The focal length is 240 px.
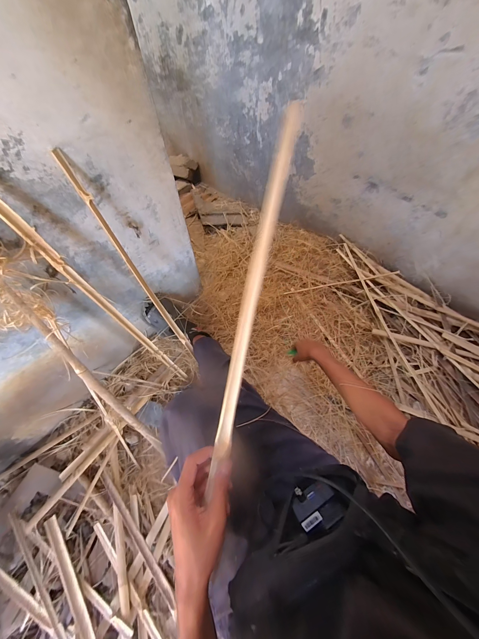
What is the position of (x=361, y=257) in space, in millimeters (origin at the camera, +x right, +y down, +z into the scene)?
(607, -306, 1182)

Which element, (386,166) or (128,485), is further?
(386,166)

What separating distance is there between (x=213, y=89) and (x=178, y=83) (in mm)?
273

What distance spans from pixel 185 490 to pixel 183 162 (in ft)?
5.869

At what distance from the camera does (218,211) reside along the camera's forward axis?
4.788ft

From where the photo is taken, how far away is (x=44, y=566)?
2.345ft

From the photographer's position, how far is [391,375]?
964mm

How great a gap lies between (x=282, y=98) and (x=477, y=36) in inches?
24.35

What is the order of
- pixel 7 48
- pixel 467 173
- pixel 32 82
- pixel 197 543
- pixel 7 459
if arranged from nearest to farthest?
pixel 197 543 → pixel 7 48 → pixel 32 82 → pixel 467 173 → pixel 7 459

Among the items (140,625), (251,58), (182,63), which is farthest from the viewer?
(182,63)

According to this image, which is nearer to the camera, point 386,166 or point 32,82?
point 32,82

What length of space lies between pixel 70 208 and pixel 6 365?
484 millimetres

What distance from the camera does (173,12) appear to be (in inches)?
41.93

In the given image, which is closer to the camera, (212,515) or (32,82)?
(212,515)

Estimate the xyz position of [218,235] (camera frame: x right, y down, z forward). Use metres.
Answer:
(-0.128, -0.512, 1.443)

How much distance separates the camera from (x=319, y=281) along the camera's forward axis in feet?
3.760

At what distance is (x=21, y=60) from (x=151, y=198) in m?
0.335

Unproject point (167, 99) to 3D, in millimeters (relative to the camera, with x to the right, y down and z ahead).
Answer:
(-440, -1338, 1450)

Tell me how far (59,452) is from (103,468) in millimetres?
203

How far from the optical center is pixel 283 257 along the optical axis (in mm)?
1236

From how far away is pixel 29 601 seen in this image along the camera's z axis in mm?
675

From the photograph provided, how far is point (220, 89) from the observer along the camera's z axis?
1.187 m

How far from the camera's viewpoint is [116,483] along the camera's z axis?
2.651ft
